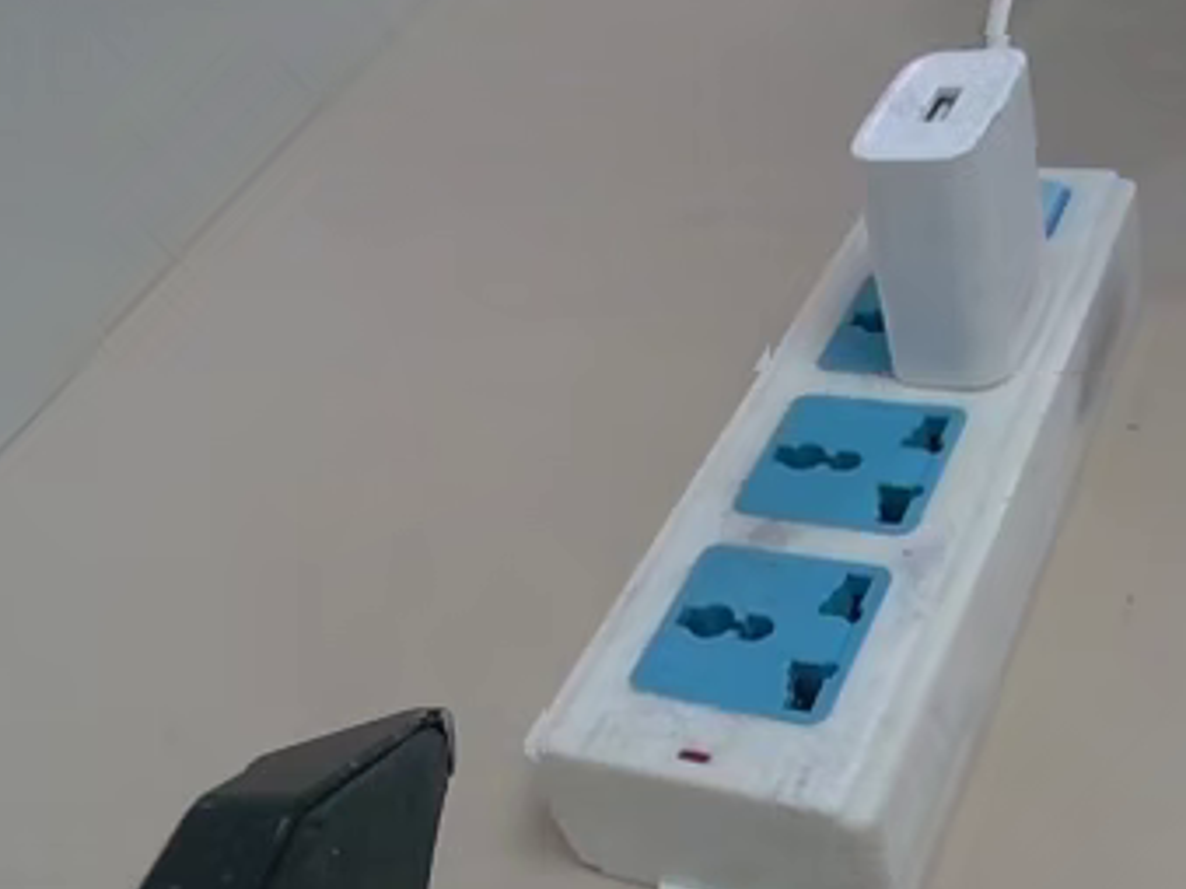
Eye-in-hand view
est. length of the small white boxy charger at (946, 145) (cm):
5.5
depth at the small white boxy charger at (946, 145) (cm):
21.4
